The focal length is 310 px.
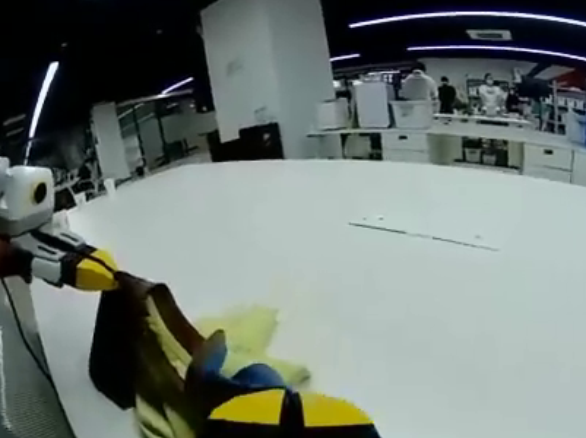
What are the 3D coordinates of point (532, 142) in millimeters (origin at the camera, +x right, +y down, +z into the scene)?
(1695, -588, 1657)

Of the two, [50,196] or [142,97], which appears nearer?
[50,196]

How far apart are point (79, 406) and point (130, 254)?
1.389ft

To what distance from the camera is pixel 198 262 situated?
53.8cm

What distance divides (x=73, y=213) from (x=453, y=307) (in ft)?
5.137

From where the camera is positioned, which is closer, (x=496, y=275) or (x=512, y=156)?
(x=496, y=275)

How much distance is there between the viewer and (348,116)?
105.25 inches

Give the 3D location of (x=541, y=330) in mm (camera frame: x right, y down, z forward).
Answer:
(280, 116, 245)

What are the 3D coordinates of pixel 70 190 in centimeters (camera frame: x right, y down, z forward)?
(-360.0, -55.1, 407.3)

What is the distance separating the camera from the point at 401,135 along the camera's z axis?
89.02 inches

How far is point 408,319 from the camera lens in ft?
1.046

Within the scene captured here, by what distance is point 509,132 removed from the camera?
7.050 feet

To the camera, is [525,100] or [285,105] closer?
[285,105]

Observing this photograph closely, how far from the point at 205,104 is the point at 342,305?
3.868 m

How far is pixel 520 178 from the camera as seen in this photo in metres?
0.785

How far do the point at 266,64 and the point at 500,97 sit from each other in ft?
14.849

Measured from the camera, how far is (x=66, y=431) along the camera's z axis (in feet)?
0.666

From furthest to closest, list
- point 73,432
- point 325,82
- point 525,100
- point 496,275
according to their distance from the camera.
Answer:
point 525,100 > point 325,82 > point 496,275 > point 73,432

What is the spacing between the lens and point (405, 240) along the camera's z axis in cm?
50.8

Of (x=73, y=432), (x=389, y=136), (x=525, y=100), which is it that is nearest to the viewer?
(x=73, y=432)

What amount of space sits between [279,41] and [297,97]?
61.8 cm

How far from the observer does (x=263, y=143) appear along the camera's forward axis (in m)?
2.825

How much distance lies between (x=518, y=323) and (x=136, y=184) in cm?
181.1
